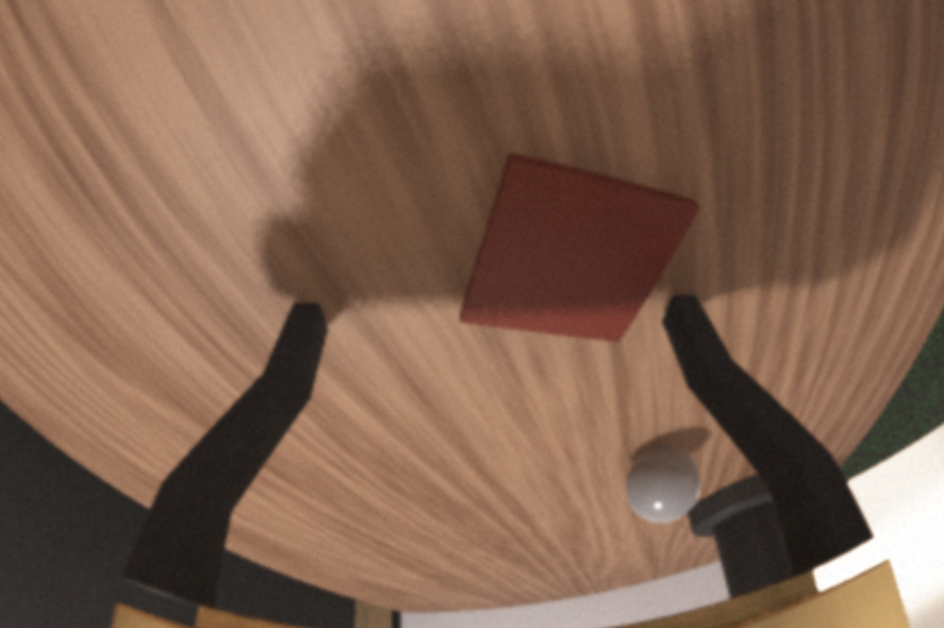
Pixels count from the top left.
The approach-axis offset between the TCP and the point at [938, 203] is 0.3 in.
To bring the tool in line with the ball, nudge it right.
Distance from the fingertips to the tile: 1.2 in.
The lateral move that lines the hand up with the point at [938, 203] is 7.3 in right.
